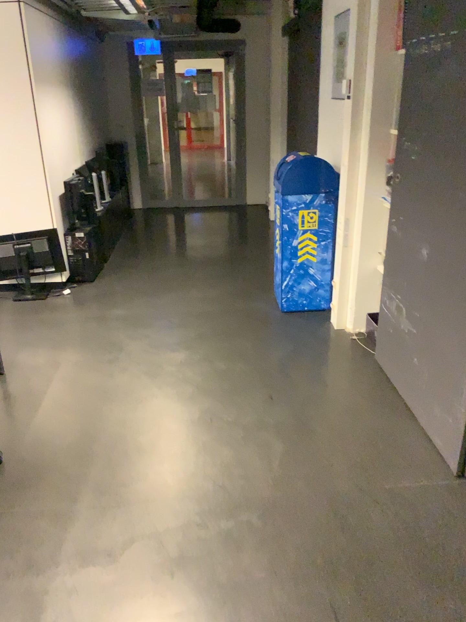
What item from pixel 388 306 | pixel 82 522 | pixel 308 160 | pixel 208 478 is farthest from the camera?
pixel 308 160

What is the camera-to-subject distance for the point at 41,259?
13.7ft

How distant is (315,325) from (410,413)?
3.68ft

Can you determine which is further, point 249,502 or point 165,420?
point 165,420

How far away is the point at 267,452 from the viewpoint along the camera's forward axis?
2.29 metres

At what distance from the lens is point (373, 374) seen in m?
2.90

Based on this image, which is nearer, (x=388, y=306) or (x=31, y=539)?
(x=31, y=539)

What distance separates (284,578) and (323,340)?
1805mm

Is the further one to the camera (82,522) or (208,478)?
(208,478)

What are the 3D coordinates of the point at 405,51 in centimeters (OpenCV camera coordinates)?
(80, -116, 237)

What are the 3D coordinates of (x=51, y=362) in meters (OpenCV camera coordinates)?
(-1.09, 0.35, 3.10)

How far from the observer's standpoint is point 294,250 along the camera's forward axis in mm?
3584

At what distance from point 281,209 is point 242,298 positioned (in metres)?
0.83

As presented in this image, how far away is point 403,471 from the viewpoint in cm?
215

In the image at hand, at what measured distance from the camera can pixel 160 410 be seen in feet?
8.56

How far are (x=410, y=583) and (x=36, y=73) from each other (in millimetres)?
3985

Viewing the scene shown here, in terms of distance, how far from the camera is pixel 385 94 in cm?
263

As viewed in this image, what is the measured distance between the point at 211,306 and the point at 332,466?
1903mm

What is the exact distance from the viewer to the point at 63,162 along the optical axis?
4.33 meters

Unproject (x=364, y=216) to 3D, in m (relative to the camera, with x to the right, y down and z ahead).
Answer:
(0.78, -0.52, 3.03)

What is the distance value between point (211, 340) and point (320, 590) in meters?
1.87

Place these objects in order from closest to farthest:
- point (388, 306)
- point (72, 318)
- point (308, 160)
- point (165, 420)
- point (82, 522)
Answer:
point (82, 522) < point (165, 420) < point (388, 306) < point (308, 160) < point (72, 318)

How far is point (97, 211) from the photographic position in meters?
4.81
